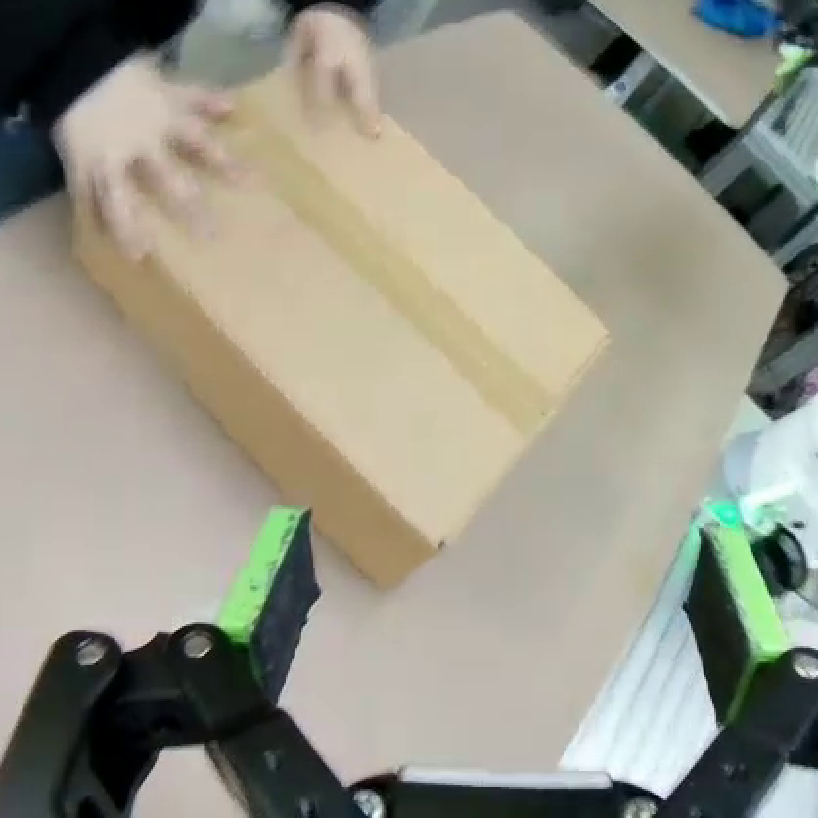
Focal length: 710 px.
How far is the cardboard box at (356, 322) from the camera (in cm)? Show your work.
Actual span ~ 27.2 cm
Edge pixels: (222, 188), (505, 471)
Apparent span = sqrt((505 - 222)**2 + (471 - 188)**2) = 400 px
Depth = focal length * actual span / apparent span = 710 * 27.2 / 400 = 48.3 cm
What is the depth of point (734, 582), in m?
0.118
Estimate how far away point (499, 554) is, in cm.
53.5
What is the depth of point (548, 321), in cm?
53.7
